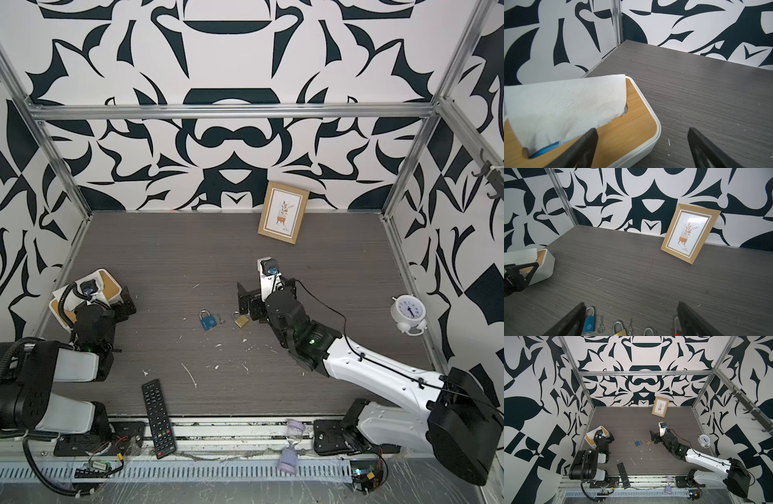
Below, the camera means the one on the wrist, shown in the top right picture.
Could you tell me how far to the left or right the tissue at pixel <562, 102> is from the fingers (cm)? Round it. It comes to 10 centimetres left.
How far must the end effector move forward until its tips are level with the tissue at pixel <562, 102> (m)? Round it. Still 0.03 metres.
